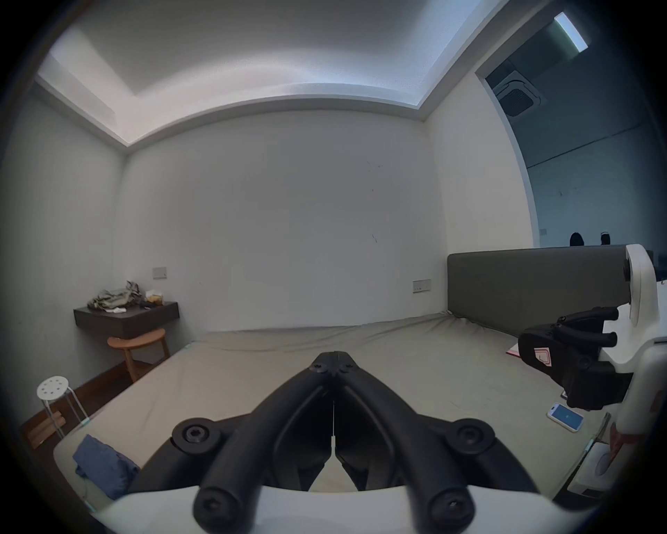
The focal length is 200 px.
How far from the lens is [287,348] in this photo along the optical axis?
41.80 inches

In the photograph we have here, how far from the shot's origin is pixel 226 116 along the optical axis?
124.7cm

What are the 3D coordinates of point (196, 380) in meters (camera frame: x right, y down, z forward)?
(-0.613, 0.505, 0.649)

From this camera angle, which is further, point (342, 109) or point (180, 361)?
point (342, 109)

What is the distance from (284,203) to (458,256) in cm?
138.1

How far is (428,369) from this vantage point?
2.386 ft

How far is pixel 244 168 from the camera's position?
1322 millimetres

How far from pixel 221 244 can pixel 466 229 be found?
1860 millimetres

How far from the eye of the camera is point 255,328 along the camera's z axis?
4.431 ft

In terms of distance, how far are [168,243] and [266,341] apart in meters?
1.161

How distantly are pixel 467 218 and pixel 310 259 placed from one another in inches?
48.33

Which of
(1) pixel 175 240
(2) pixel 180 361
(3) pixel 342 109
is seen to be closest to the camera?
(2) pixel 180 361

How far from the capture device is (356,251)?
56.43 inches

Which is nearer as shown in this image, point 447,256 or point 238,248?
point 238,248

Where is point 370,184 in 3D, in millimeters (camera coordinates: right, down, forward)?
(291, -657, 1443)

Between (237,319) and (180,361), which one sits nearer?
(180,361)

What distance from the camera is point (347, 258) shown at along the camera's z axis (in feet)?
4.680

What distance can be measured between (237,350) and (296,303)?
20.91 inches

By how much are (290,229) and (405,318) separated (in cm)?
112.2

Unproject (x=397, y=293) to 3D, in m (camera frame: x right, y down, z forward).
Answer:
(0.494, 0.203, 1.475)

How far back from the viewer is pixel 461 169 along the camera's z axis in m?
1.212

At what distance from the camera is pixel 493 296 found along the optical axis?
0.987 meters

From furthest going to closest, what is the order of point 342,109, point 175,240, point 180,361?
point 342,109
point 175,240
point 180,361
